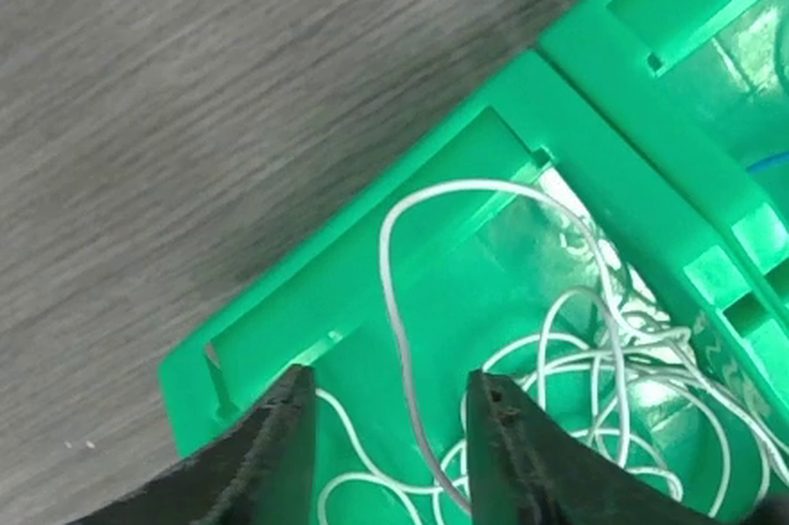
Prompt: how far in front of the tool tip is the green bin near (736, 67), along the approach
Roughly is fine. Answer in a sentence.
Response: The forward offset of the green bin near (736, 67) from the gripper's fingertips along the gripper's axis is 0.09 meters.

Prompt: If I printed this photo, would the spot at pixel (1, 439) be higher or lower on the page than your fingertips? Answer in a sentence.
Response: In the photo, the spot at pixel (1, 439) appears lower than the fingertips.

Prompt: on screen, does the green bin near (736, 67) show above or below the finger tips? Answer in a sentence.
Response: The green bin near (736, 67) appears above the finger tips in the image.

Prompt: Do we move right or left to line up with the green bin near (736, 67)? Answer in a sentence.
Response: Relative to my fingers, the green bin near (736, 67) is on my right.

